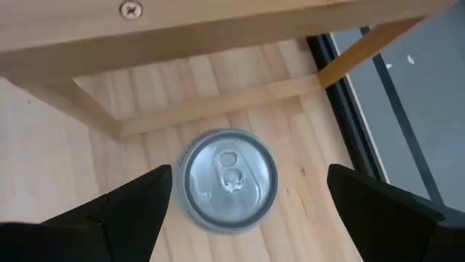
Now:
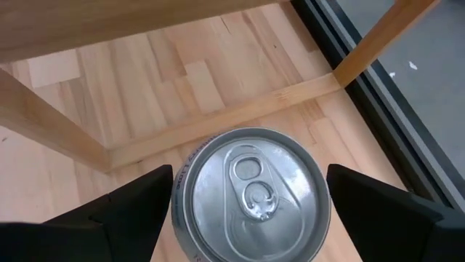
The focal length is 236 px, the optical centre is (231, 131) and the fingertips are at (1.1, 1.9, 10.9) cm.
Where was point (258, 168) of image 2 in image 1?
[235, 159]
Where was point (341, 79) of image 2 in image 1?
[322, 81]
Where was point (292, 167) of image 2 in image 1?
[258, 161]
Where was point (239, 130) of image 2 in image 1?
[224, 132]
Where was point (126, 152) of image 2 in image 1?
[133, 125]
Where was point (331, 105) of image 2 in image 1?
[310, 103]
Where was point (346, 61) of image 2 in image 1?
[330, 67]
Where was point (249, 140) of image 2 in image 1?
[231, 138]
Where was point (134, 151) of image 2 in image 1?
[140, 125]
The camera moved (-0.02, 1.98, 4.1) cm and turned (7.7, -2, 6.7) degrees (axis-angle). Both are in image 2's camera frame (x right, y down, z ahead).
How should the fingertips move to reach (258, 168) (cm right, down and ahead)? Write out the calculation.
Same point in image 1: (235, 159)
Lens distortion: small
With the camera's turn undone = (235, 159) rotated by (-7.7, 2, -6.7) degrees = (249, 191)
Shift in y = 191 - 168 = 23 px
Pixels from centre = 191 - 131 = 60 px
Depth = (focal length * move down - pixels from centre * move ahead) / shift = (236 * 1.98 - 60 * 4.1) / 23 = (467.28 - 246) / 23 = 221.28 / 23 = 9.6 cm
Right of the camera = (x - centre x) * depth / focal length = (258 - 231) * 9.6 / 236 = 1.1 cm
Down from the camera = (y - centre y) * depth / focal length = (168 - 131) * 9.6 / 236 = 1.5 cm
Offset = (right, down, depth) - fingertips = (1.1, 1.5, 9.6) - (1.1, 1.9, 10.9) = (0.0, -0.4, -1.3) cm
If I closed now, would that point be between the fingertips? yes
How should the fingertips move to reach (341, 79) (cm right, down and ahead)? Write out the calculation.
Same point in image 1: (322, 81)
Lens distortion: small
With the camera's turn undone = (322, 81) rotated by (-7.7, 2, -6.7) degrees = (325, 102)
Shift in y = 102 - 79 = 23 px
Pixels from centre = 102 - 131 = -29 px
Depth = (focal length * move down - pixels from centre * move ahead) / shift = (236 * 1.98 - (-29) * 4.1) / 23 = (467.28 - (-118.9)) / 23 = 586.18 / 23 = 25.5 cm
Right of the camera = (x - centre x) * depth / focal length = (341 - 231) * 25.5 / 236 = 11.9 cm
Down from the camera = (y - centre y) * depth / focal length = (79 - 131) * 25.5 / 236 = -5.6 cm
Offset = (right, down, depth) - fingertips = (11.9, -5.6, 25.5) - (1.1, 1.9, 10.9) = (10.8, -7.5, 14.6) cm
If I closed now, would that point be between the fingertips? no
